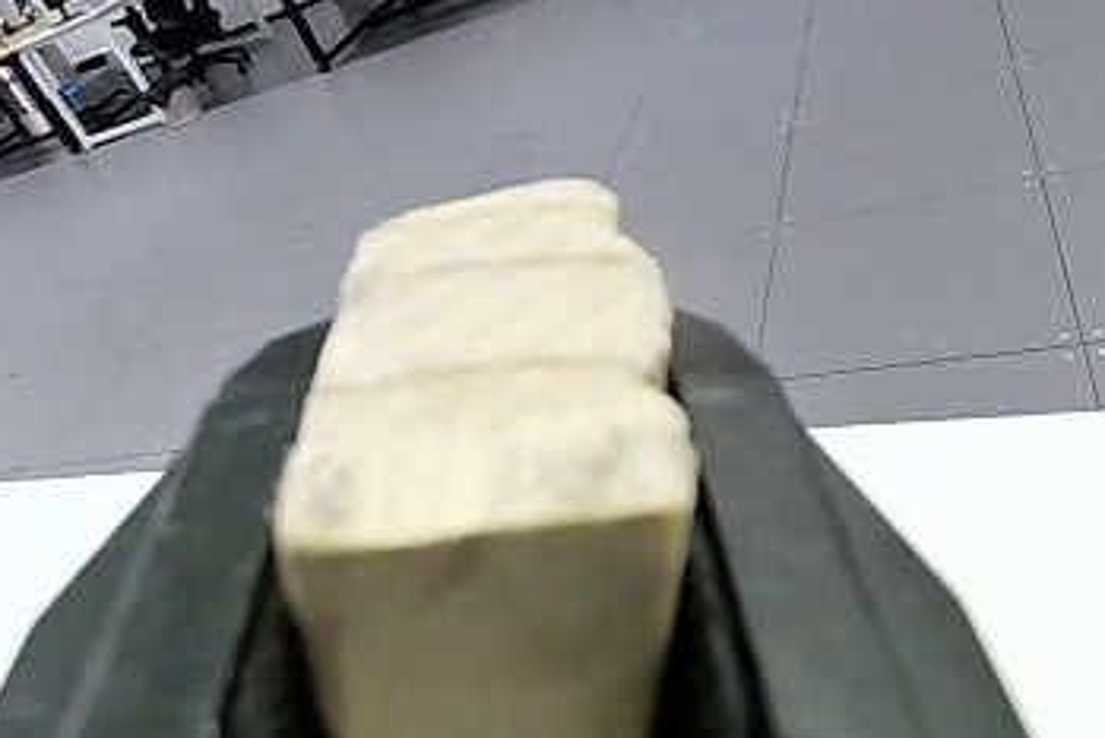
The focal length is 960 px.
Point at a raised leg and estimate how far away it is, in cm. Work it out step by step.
Location: (482, 467)
Edges: (277, 543), (688, 543)
Span in the image = 688 − 277 = 411 px
True span ≈ 2.5 cm
Distance from the camera = focal length × true span ÷ span in the image = 960 × 2.5 ÷ 411 = 5.8 cm
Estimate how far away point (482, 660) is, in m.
0.061
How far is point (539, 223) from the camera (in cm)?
8.6
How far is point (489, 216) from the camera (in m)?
0.089
